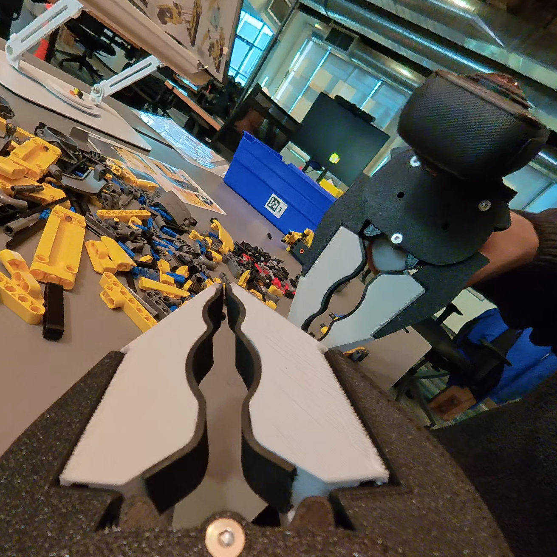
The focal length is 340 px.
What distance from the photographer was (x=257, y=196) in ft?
2.368

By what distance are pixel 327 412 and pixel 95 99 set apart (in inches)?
25.68

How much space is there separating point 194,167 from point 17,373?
61.8 centimetres

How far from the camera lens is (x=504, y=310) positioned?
0.309 metres

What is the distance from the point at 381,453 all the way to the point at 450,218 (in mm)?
171

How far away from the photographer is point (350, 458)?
6.7cm

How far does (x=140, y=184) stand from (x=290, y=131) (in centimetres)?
219.7

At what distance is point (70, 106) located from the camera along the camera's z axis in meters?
0.467

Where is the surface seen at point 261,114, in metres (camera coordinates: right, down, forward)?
(-0.140, -0.997, 2.289)

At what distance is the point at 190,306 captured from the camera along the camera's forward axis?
4.39 inches

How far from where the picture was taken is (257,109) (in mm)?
2248

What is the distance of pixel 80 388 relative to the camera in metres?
0.074

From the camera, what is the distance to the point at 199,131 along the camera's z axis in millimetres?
2396

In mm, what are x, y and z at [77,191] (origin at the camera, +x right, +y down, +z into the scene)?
(-166, -70, 268)
